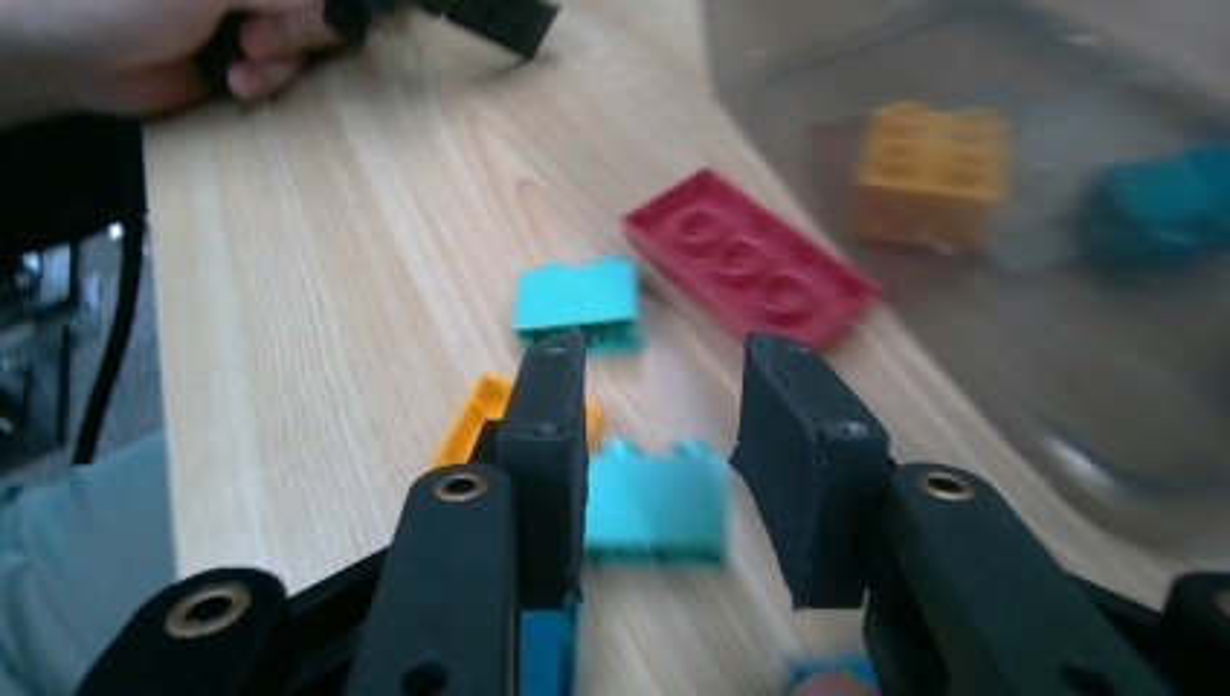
In pixel coordinates, is x of the yellow brick at pixel [932, 166] minus x of the blue brick at pixel [581, 297] negative or positive?
[1] negative [2] positive
Answer: [2] positive
Suppose a fan blew on the yellow brick at pixel [932, 166] from the side that faces away from the centre of the picture. Which way would it get pushed, left or right?
[1] left [2] right
Answer: [1] left
